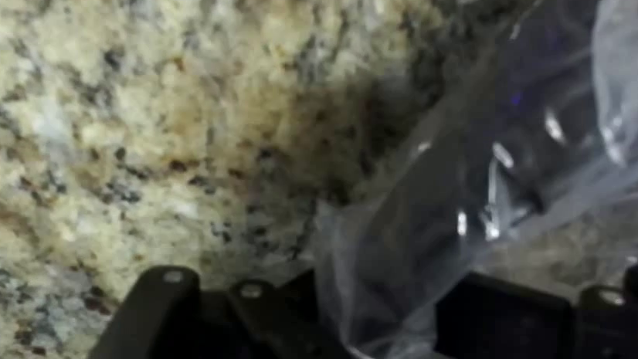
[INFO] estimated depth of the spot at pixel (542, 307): 12 centimeters
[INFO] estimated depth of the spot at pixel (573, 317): 11 centimeters
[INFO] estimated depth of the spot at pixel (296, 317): 11 centimeters
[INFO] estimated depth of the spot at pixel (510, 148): 11 centimeters
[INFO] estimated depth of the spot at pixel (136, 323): 11 centimeters
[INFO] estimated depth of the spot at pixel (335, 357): 9 centimeters
